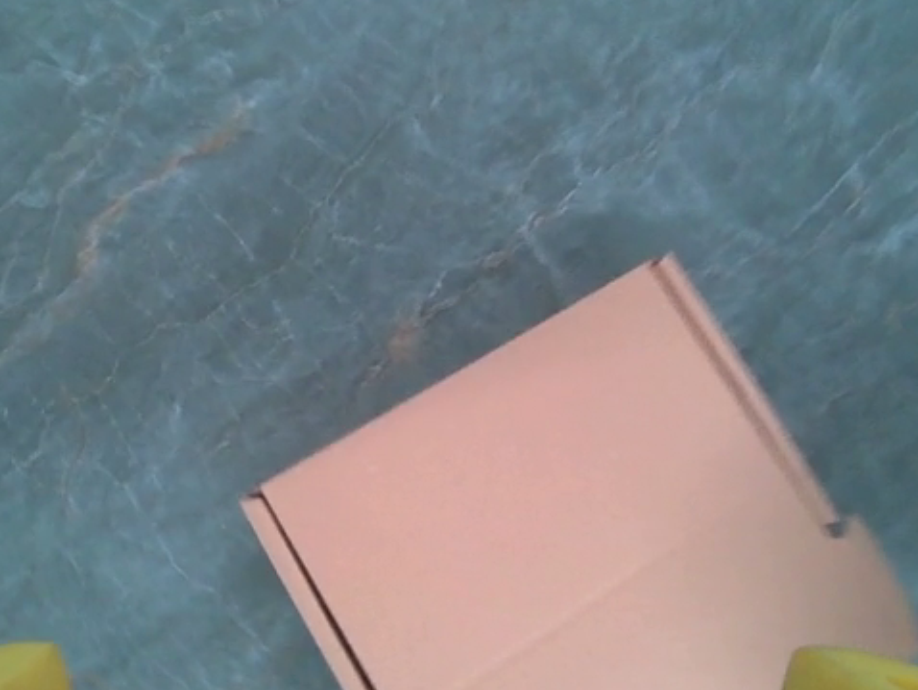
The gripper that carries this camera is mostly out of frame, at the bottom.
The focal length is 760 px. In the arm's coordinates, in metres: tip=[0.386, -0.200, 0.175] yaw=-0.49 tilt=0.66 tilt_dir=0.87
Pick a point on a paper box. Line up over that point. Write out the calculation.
Paper box: at (561, 569)
Where the gripper would land: (358, 606)
Error right in the picture ≈ 0.058 m
Error up in the picture ≈ 0.010 m
Picture right, in the arm's axes = (cos(yaw), sin(yaw)) = (cos(-0.49), sin(-0.49)) = (0.882, -0.471)
Picture up, in the arm's axes = (-sin(yaw), cos(yaw)) = (0.471, 0.882)
Move = error right × picture right + error up × picture up = 0.058 × (0.882, -0.471) + 0.010 × (0.471, 0.882) = (0.056, -0.018) m
Goal = tip + move = (0.386, -0.200) + (0.056, -0.018) = (0.442, -0.218) m
Distance to move = √(0.056² + (-0.018)²) = 0.059 m
Lined up to begin with (within 0.02 m)? 0.059 ≥ 0.02, so no
